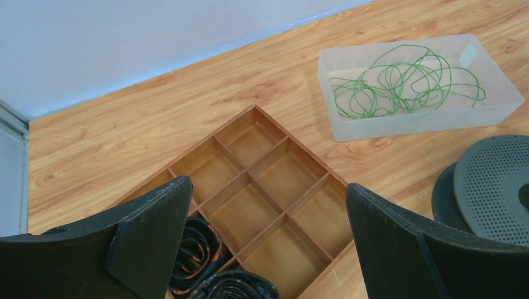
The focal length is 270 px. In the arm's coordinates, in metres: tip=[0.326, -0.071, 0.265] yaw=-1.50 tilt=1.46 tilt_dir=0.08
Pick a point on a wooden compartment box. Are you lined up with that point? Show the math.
Wooden compartment box: pixel (249, 171)
Where the gripper would land if it went straight down: (286, 269)
Error right in the image ≈ -0.050 m
Error up in the image ≈ 0.130 m
Image right, in the arm's axes = (cos(yaw), sin(yaw)) = (cos(-1.50), sin(-1.50)) = (0.071, -0.997)
Image up, in the arm's axes = (-sin(yaw), cos(yaw)) = (0.997, 0.071)
Move = error right * image right + error up * image up = -0.050 * (0.071, -0.997) + 0.130 * (0.997, 0.071) = (0.126, 0.059) m
Goal = tip + move = (0.326, -0.071) + (0.126, 0.059) = (0.452, -0.012) m
Length of the move = sqrt(0.126^2 + 0.059^2) = 0.139 m
Lined up (within 0.02 m)? 0.139 >= 0.02, so no
